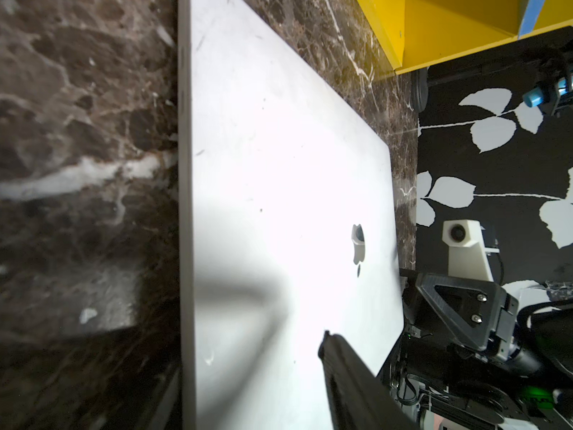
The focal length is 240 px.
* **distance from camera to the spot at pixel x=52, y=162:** 5.8 cm
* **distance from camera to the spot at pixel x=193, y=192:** 8.1 cm
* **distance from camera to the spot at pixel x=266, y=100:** 11.2 cm
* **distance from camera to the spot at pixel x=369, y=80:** 28.8 cm
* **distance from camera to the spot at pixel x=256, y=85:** 10.7 cm
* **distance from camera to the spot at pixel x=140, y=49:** 7.5 cm
